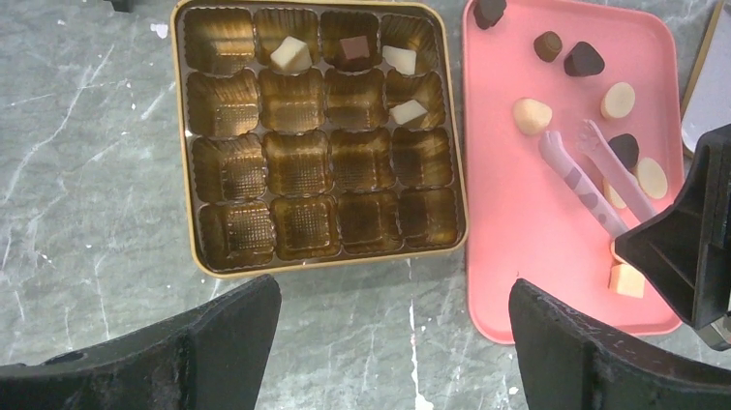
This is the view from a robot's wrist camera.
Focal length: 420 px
Camera-to-pink tray at pixel x=537, y=241 range, in mm?
Answer: The range from the camera to the pink tray at pixel x=537, y=241 is 368 mm.
how far sideways is the pink tray at pixel x=537, y=241 from the tool tip
Answer in mm.
Answer: Lining my fingers up with the pink tray at pixel x=537, y=241 takes a sideways move of 118 mm right.
